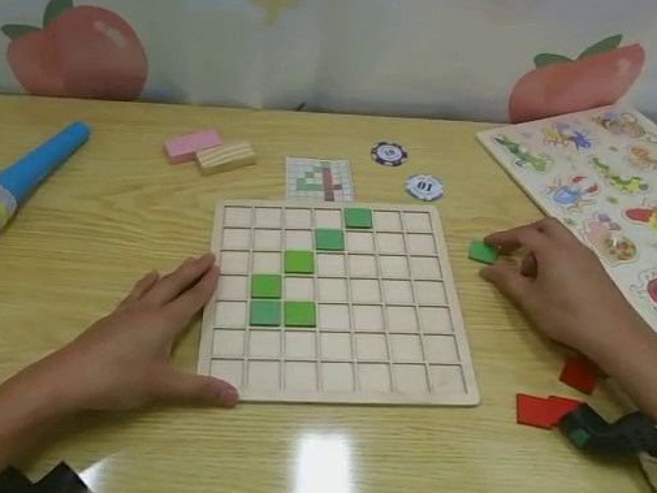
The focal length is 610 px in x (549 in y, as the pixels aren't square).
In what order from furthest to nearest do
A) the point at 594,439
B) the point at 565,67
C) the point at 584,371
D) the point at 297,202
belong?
the point at 565,67 > the point at 297,202 > the point at 584,371 > the point at 594,439

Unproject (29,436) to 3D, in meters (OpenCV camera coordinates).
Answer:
(-0.189, 0.133, 0.379)

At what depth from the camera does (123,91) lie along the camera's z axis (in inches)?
27.52

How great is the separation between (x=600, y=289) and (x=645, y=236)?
0.17 meters

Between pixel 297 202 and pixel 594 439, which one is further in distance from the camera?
pixel 297 202

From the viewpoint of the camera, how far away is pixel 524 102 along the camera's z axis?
734mm

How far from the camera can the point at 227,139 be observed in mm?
648

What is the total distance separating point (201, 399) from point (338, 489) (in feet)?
0.39

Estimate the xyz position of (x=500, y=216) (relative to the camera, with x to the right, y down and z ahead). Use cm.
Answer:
(17.4, -3.5, 63.2)

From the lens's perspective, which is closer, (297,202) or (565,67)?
(297,202)

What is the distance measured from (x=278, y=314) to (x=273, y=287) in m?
0.03

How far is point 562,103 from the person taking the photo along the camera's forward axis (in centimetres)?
74.6

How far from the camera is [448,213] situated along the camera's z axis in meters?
0.63

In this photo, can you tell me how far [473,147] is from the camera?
689mm

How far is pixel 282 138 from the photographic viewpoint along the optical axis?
664mm

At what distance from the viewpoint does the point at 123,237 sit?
1.843ft

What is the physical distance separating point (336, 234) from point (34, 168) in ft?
1.02

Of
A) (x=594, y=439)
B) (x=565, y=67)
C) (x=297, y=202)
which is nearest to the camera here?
(x=594, y=439)

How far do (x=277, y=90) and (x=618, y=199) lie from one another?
0.39 metres

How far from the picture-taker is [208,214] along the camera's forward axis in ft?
1.92

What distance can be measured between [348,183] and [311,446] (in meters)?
0.29

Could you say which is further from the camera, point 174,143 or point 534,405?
point 174,143

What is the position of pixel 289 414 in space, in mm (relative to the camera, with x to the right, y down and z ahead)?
(-31, 141, 473)
